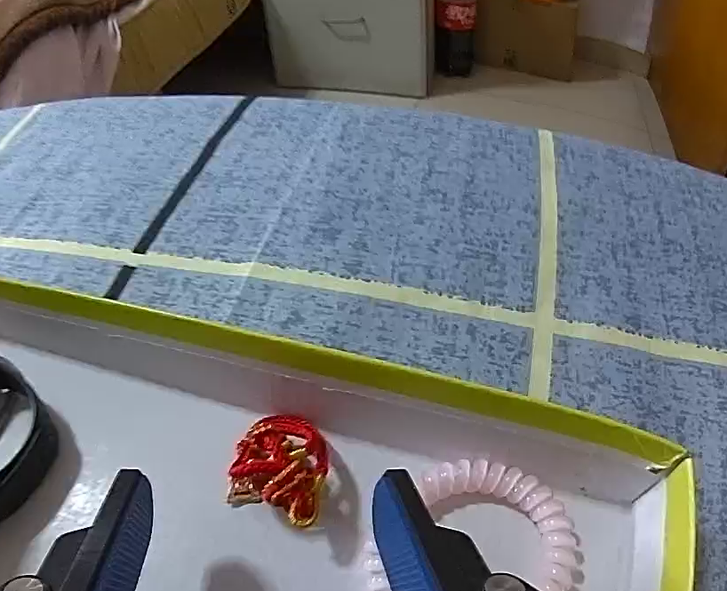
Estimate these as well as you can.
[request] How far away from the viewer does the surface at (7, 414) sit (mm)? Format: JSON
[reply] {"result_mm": 152}
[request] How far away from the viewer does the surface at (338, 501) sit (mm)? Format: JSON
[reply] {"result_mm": 136}
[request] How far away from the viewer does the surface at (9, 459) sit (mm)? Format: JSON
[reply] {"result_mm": 141}
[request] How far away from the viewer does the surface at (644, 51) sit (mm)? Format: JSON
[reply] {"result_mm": 1375}
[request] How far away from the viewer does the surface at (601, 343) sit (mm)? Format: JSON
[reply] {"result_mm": 172}
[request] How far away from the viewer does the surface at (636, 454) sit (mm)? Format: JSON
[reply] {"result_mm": 119}
